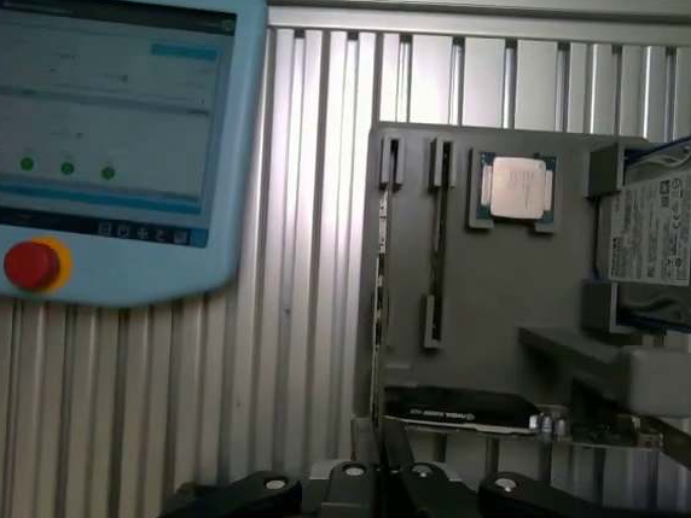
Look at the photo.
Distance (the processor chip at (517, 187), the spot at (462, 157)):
0.045 m
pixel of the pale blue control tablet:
(100, 139)
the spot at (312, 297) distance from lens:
0.355 m
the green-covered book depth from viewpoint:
Not visible
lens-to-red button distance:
0.294 m
